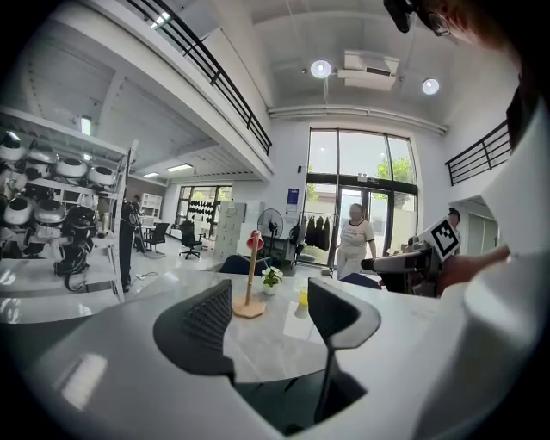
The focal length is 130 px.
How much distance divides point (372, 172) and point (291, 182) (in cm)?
257.0

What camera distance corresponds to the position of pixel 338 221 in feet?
11.680

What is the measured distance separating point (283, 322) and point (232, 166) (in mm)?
4078

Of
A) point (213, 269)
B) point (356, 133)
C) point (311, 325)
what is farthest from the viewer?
point (356, 133)

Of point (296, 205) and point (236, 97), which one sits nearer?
point (236, 97)

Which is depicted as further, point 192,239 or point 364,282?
point 192,239

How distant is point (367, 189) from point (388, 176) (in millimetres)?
859

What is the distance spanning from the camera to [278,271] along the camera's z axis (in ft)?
2.199

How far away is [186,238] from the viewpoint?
349.9 centimetres

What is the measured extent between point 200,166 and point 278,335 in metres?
4.704

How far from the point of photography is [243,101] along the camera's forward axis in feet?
7.339

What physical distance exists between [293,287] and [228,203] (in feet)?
11.496

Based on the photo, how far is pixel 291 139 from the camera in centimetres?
387.0

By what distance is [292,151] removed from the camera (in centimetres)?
383.7

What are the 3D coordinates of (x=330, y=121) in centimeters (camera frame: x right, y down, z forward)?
(190.7, -328.0, 352.7)

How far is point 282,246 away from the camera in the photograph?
364.6 cm

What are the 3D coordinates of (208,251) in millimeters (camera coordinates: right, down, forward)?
(-2320, 1134, 4180)

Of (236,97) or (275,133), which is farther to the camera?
(275,133)

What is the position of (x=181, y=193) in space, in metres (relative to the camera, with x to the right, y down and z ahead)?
(-4.137, -1.168, 4.878)

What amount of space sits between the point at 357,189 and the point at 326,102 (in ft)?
9.862

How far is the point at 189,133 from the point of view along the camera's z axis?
2026 millimetres

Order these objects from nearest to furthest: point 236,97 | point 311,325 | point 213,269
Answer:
point 311,325
point 236,97
point 213,269

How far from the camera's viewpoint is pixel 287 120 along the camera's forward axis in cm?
395.7
